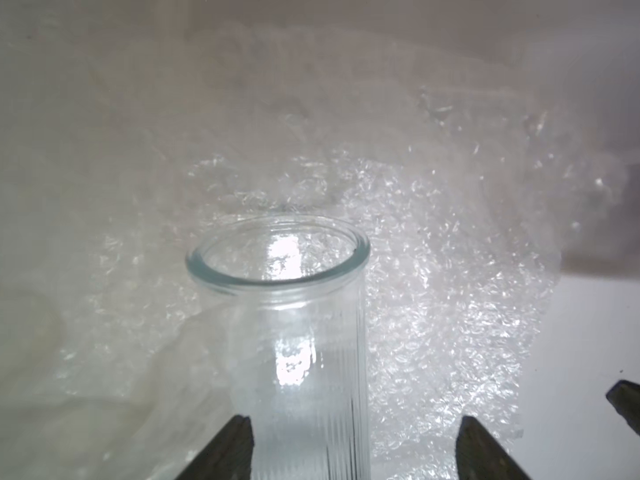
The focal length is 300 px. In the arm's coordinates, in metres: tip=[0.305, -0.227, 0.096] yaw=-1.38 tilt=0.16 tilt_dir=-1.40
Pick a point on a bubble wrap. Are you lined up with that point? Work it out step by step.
Bubble wrap: at (116, 136)
Where the gripper would land: (332, 291)
Error right in the picture: about -0.083 m
Error up in the picture: about 0.076 m
Picture right, in the arm's axes = (cos(yaw), sin(yaw)) = (cos(-1.38), sin(-1.38)) = (0.190, -0.982)
Picture up, in the arm's axes = (-sin(yaw), cos(yaw)) = (0.982, 0.190)
Move = error right * picture right + error up * picture up = -0.083 * (0.190, -0.982) + 0.076 * (0.982, 0.190) = (0.059, 0.096) m
Goal = tip + move = (0.305, -0.227) + (0.059, 0.096) = (0.364, -0.131) m
Length of the move = sqrt(0.059^2 + 0.096^2) = 0.113 m
Lined up (within 0.02 m)? 0.113 >= 0.02, so no
